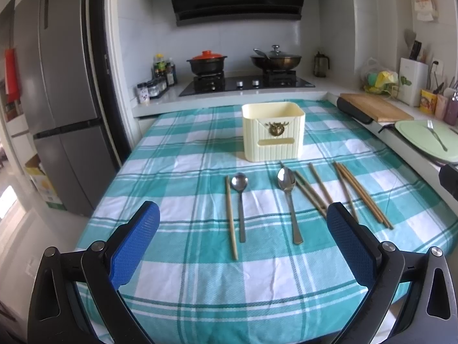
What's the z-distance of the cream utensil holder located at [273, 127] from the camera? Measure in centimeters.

Close to 48.8 centimeters.

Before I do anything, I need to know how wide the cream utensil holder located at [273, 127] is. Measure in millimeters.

roughly 157 millimeters

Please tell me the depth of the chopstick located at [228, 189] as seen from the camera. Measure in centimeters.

It's roughly 44.3 centimeters from the lens.

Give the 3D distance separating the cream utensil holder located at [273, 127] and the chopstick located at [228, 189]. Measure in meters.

Roughly 0.187 meters.

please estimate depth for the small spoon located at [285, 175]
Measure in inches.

Looks like 17.7 inches.

